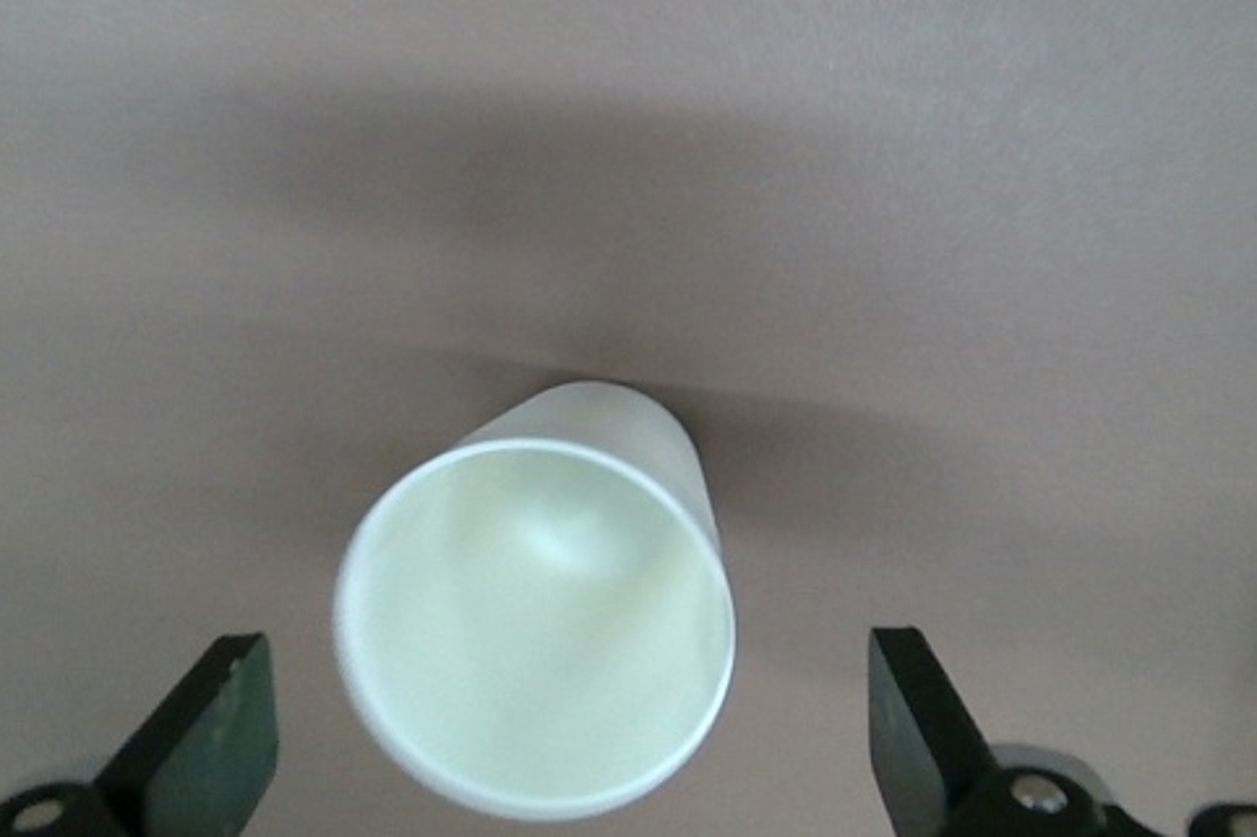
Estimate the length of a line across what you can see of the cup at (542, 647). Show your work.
Physical span ≈ 7.5 cm
Edge pixels: (483, 429), (587, 814)
Span in pixels = sqrt((587 - 483)^2 + (814 - 429)^2) = 399 px
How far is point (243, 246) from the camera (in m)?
0.267
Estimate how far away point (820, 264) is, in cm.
25.0
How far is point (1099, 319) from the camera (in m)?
0.245
